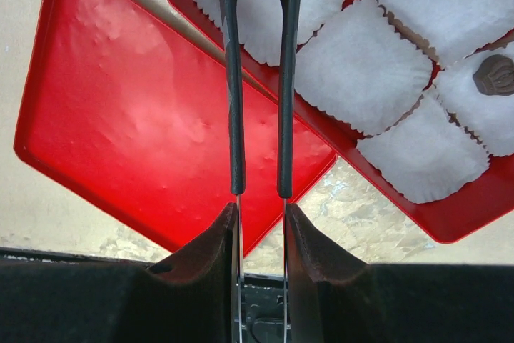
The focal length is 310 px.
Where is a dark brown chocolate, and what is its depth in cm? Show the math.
Location: (497, 75)
Endpoints: (497, 54), (497, 94)
Size in pixels = 94 - 54 = 40 px
Physical size ≈ 2.6 cm
Depth = focal length * physical size / size in pixels = 310 * 2.6 / 40 = 20.1 cm
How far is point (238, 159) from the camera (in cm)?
13.6
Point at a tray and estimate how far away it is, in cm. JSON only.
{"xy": [123, 135], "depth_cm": 27.8}
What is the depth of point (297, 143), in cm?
26.1
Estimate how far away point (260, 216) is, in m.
0.305
